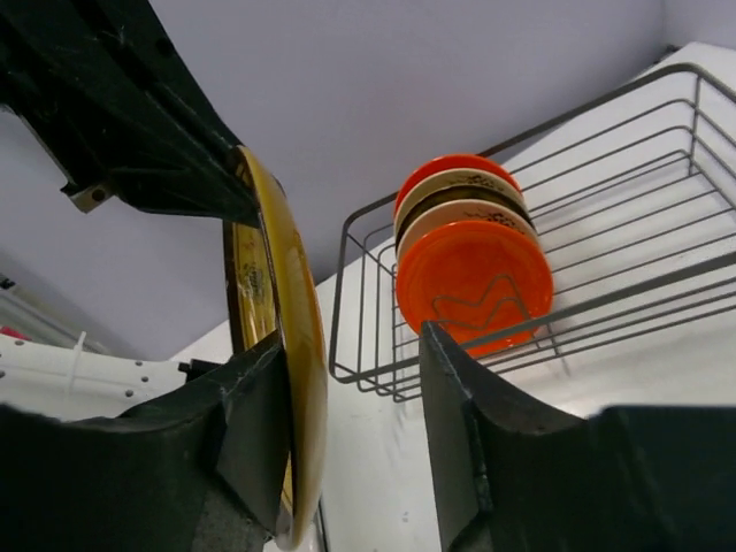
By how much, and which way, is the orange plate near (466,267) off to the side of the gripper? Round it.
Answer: 9 centimetres right
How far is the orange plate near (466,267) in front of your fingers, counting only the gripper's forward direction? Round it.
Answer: 20 centimetres
